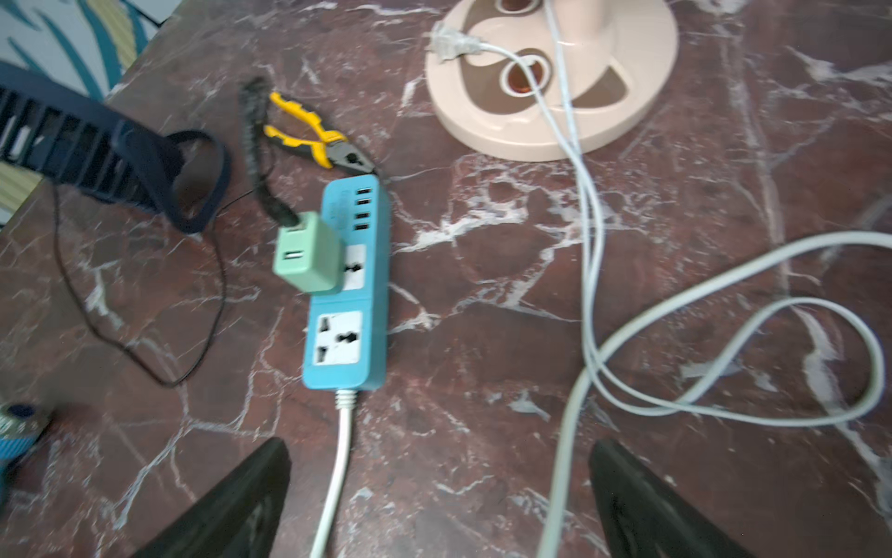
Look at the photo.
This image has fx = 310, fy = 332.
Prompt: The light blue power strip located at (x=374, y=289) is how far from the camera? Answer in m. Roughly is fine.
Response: 0.23 m

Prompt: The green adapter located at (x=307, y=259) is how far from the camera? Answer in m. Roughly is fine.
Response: 0.19 m

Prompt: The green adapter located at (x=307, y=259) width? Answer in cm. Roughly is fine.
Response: 4 cm

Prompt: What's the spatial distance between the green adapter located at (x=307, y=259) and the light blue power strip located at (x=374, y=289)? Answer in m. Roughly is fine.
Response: 0.05 m

